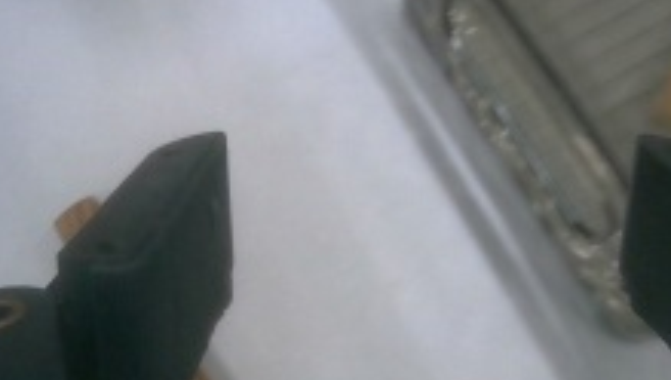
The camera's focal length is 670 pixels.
- The surface at (390, 268) — depth?
- 23.0 cm.
- Work out whether the surface at (111, 19) or the surface at (549, 347) is the more distant one.
- The surface at (111, 19).
- How far is the surface at (390, 268) away from the surface at (549, 347)?
- 5.8 cm.
- Report the depth value at the surface at (16, 102).
- 25.9 cm.
- Depth comparison between the surface at (136, 311) and the surface at (53, 203): which is farther?
- The surface at (53, 203).
- How far is the surface at (320, 114) from me, looking through this camera?
- 24.7 cm.
